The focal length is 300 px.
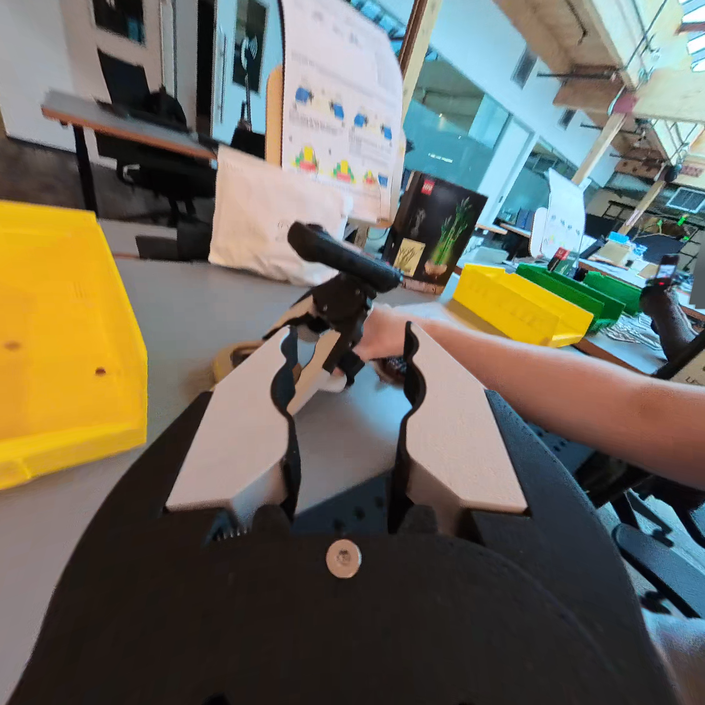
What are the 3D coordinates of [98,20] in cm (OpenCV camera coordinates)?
(-237.5, -310.7, 277.0)

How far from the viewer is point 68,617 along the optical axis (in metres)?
0.047

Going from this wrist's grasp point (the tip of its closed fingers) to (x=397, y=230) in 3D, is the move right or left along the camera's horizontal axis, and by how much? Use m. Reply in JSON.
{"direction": "right", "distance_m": 0.112}

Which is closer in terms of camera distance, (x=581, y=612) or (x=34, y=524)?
(x=581, y=612)

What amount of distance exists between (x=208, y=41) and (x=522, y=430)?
15.934 ft

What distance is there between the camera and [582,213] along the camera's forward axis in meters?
1.545

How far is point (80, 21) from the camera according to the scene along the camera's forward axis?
2.757 metres

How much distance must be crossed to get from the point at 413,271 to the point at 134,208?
9.502 feet

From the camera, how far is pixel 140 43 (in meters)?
2.933

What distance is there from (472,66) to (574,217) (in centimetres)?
476.3

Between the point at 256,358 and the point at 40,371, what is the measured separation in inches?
11.97

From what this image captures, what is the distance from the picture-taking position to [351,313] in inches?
11.75

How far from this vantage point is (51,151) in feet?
10.378

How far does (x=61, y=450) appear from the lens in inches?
7.44

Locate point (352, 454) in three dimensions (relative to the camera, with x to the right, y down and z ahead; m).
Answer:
(0.000, 0.106, 0.309)

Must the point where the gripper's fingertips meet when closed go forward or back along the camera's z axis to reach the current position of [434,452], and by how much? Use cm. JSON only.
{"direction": "back", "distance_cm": 8.0}

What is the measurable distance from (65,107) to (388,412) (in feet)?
6.062

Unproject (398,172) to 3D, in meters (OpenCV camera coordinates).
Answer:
(0.113, -0.437, 0.720)

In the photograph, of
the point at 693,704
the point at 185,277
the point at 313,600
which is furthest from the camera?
the point at 185,277

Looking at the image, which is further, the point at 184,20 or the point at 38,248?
the point at 184,20

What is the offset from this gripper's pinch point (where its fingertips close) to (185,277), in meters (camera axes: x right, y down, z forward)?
(-0.280, -0.112, 0.344)

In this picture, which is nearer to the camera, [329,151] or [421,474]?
[421,474]

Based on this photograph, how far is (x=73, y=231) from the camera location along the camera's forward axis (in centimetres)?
34.1

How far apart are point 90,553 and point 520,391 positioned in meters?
0.361

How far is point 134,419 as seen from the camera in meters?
0.214

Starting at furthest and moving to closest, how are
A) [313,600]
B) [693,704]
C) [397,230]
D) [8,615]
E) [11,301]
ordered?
[397,230] > [11,301] > [693,704] > [8,615] > [313,600]

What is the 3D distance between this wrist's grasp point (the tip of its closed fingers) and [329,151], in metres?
0.606
